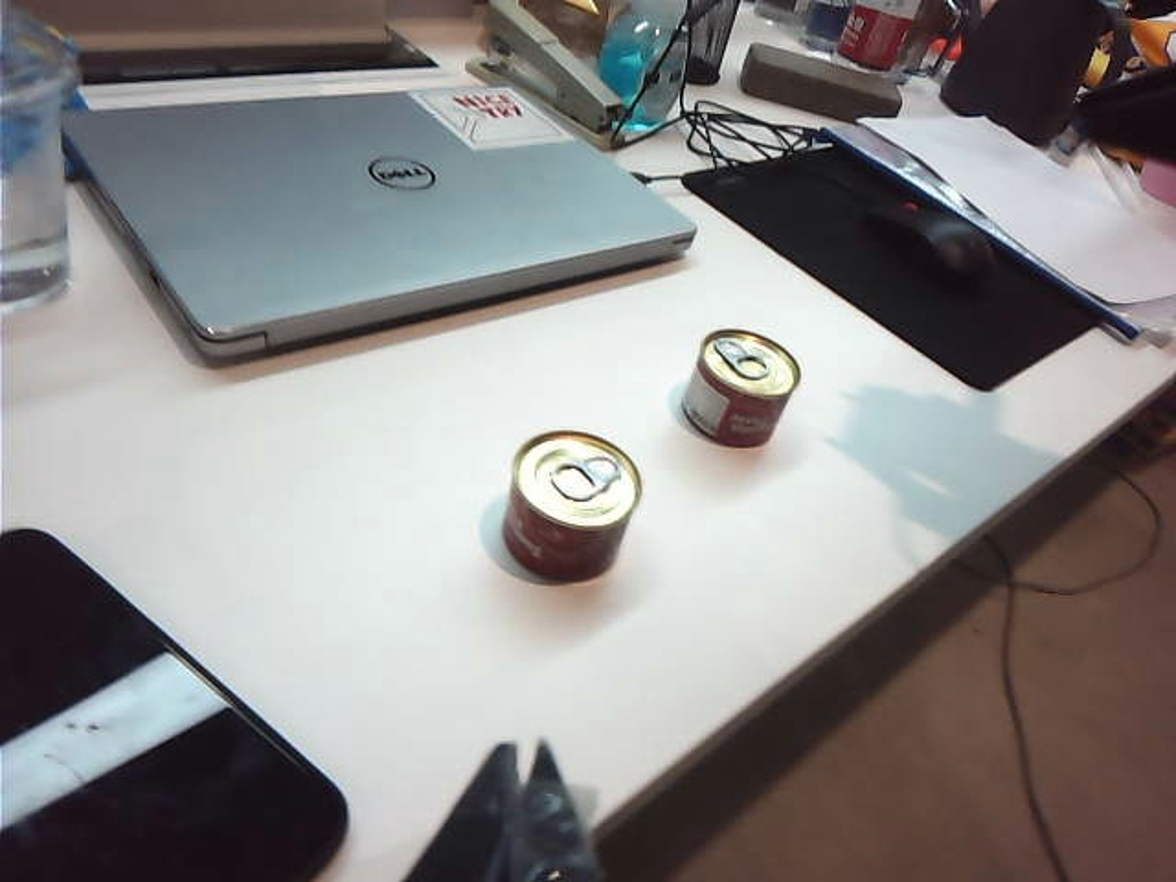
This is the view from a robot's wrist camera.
Okay, and how long is the mouse located at [941, 239]? In centimeters, please.
about 9.9 centimetres
